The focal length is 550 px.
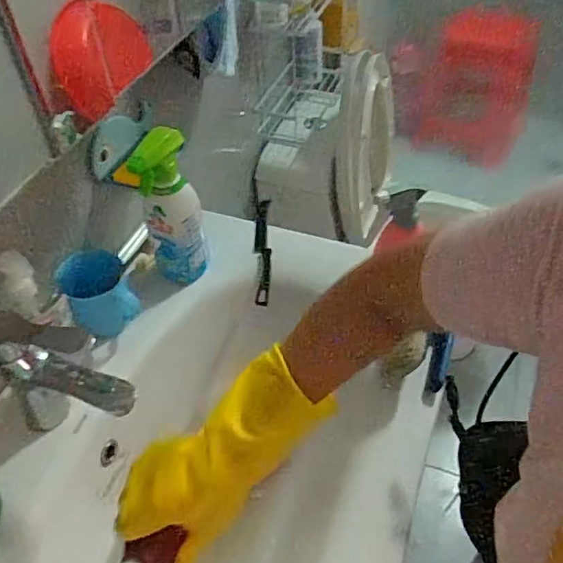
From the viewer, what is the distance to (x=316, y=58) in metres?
1.313

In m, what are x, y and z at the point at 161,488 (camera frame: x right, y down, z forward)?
(-0.104, 0.178, 0.481)

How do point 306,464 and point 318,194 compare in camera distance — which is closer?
point 306,464

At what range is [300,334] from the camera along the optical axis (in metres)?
0.480

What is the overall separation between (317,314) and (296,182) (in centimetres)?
83.6

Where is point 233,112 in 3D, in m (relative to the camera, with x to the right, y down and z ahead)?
(-0.113, -0.399, 1.297)

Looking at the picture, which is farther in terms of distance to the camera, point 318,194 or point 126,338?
point 318,194

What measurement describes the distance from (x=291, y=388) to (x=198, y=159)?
0.978m

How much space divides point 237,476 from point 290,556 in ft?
0.650

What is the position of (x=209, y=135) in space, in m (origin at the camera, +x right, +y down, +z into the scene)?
(-0.174, -0.350, 1.314)

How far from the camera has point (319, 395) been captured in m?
0.476

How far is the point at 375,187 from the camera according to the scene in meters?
1.464

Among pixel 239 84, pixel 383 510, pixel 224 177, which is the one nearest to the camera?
pixel 383 510

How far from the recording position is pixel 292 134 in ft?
4.167

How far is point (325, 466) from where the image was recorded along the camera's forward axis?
64.6cm

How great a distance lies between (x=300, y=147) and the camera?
4.027 ft

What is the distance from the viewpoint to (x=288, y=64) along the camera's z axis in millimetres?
1293

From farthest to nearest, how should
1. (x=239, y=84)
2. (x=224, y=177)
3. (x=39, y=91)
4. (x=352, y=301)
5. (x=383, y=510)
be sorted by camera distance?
(x=39, y=91) → (x=224, y=177) → (x=239, y=84) → (x=383, y=510) → (x=352, y=301)

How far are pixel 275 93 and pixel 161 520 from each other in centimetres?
107.8

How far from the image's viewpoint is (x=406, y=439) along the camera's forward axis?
65.5 centimetres

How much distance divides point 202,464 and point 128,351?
0.292 meters

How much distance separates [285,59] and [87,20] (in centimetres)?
84.6

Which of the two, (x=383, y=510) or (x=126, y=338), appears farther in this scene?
(x=126, y=338)
